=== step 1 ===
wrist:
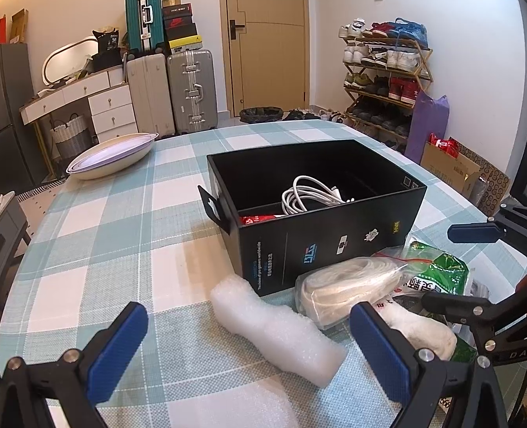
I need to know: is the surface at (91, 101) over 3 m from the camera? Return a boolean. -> false
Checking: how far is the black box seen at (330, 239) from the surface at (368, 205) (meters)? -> 0.039 m
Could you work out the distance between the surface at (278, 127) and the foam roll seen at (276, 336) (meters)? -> 0.517 m
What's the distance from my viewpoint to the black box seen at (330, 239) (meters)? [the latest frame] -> 0.170 m
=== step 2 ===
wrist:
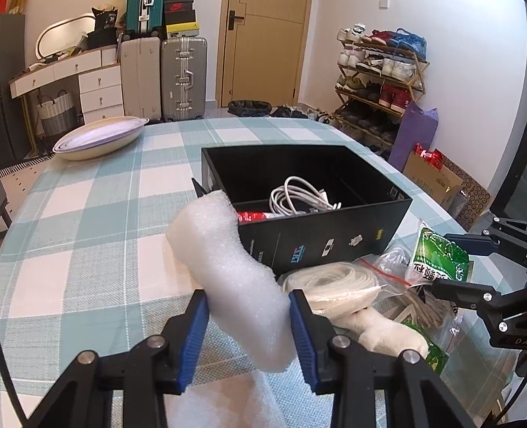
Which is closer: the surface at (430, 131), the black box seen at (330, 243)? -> the black box seen at (330, 243)
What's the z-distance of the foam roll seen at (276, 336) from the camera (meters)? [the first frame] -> 0.119 m
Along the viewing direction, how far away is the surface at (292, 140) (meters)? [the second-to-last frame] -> 0.478 m
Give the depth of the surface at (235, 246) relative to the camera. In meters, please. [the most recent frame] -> 0.108 m
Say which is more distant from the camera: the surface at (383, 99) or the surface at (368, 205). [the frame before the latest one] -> the surface at (383, 99)
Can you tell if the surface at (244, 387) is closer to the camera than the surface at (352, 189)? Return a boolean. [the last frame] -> true
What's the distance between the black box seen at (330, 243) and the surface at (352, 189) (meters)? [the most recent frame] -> 0.119 m
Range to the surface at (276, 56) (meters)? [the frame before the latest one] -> 2.123 m
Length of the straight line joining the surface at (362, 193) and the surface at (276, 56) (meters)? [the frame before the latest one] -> 2.455 m
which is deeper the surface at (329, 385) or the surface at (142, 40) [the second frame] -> the surface at (142, 40)
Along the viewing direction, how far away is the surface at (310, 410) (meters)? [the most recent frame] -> 0.116 m
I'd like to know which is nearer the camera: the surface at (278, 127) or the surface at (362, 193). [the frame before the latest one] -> the surface at (362, 193)
